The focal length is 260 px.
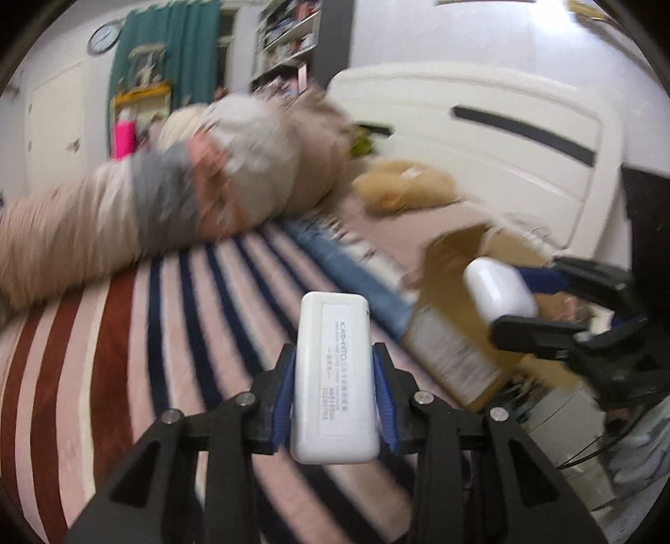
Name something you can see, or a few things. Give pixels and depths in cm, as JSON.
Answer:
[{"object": "striped blanket", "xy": [126, 356], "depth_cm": 27.9}, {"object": "open cardboard box", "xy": [457, 335], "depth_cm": 25.8}, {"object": "white headboard", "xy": [482, 138], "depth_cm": 64.2}]

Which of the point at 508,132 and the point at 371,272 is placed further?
the point at 508,132

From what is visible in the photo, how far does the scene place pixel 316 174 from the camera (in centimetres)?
63.2

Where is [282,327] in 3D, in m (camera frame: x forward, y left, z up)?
(0.374, 0.077, -0.066)

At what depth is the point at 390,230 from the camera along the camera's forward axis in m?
0.562

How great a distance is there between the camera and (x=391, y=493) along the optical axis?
187 mm

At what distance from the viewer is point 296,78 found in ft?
4.831

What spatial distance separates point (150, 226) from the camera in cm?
43.2

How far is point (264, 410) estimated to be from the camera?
74 millimetres

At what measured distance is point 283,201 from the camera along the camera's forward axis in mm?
636

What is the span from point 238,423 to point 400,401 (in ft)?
0.173

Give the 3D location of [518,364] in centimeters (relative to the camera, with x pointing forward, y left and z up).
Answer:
(19.8, -18.2, -8.0)

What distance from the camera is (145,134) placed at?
5.278 ft

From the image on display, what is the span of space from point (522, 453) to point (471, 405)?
261mm

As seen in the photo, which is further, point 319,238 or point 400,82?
point 400,82

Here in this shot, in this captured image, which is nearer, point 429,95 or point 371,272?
point 371,272

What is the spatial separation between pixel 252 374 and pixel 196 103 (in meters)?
2.814

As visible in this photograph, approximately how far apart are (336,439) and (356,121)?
1350 millimetres
